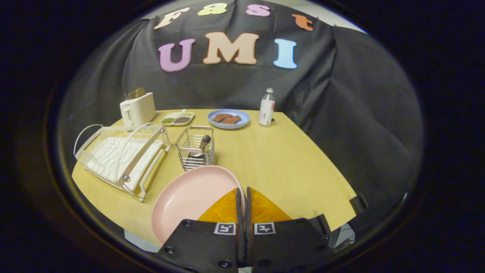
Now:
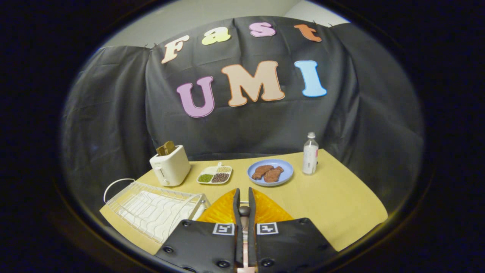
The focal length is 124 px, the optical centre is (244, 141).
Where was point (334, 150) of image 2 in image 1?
[293, 117]
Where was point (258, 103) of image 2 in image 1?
[230, 64]
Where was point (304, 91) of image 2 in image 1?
[274, 62]
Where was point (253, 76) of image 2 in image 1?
[232, 42]
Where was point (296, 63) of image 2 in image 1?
[276, 40]
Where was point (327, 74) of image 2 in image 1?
[302, 54]
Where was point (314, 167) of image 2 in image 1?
[269, 120]
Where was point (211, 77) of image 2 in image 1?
[194, 40]
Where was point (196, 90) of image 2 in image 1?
[176, 48]
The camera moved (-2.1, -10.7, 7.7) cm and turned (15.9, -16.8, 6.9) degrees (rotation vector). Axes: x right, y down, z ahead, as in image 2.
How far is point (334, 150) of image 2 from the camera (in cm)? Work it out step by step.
Same point in image 1: (293, 117)
Lens distortion: too large to triangulate
Depth by eye ≈ 72.1 cm
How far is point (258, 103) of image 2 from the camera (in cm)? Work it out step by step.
Same point in image 1: (230, 64)
Lens distortion: too large to triangulate
Depth by eye ≈ 72.2 cm
